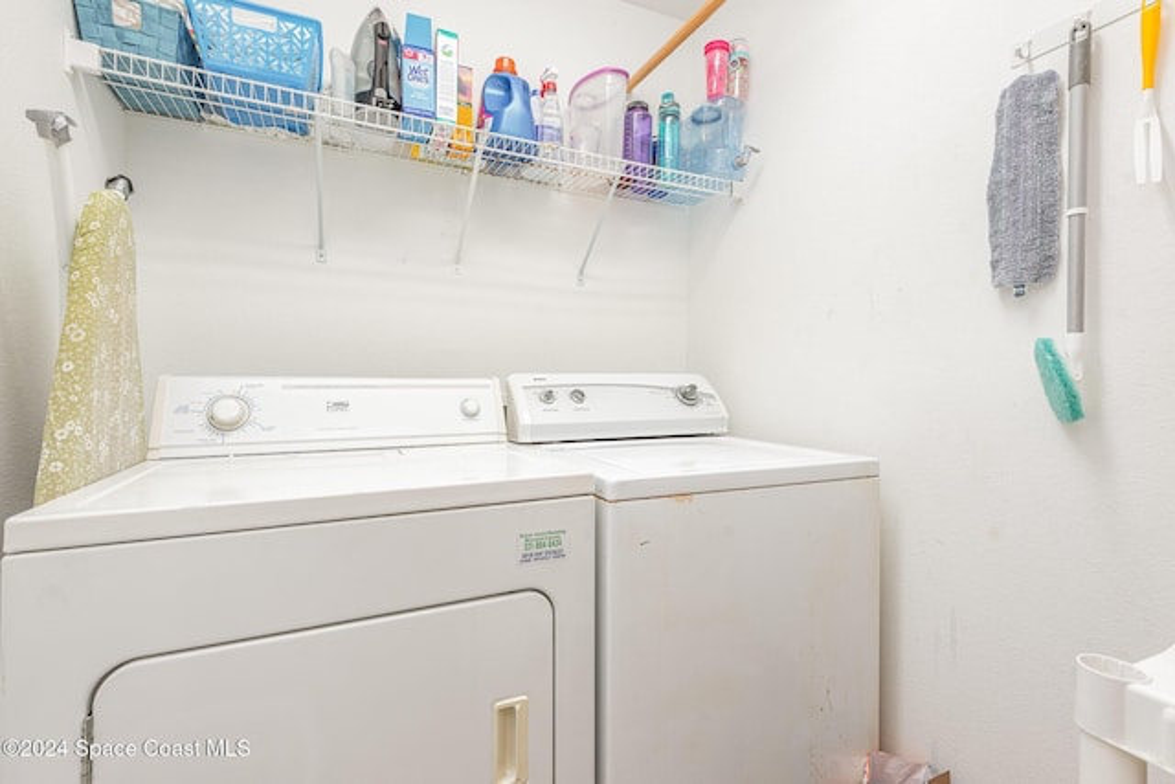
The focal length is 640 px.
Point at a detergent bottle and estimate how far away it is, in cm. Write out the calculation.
Location: (507, 103)
Endpoints: (498, 57), (518, 147)
Span in the image = √((518 - 498)² + (147 - 57)²) = 92 px
Real span ≈ 20.2 cm
Depth = focal length · real span / span in the image = 640 · 20.2 / 92 = 140.5 cm
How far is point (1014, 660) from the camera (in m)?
1.04
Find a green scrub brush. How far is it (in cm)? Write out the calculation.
Location: (1076, 213)
Endpoints: (1062, 419), (1080, 19)
Span in the image = √((1080 - 1062)² + (419 - 19)²) = 400 px
Real span ≈ 59.4 cm
Depth = focal length · real span / span in the image = 640 · 59.4 / 400 = 95.0 cm
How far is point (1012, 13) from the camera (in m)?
1.03
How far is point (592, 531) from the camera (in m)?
0.95
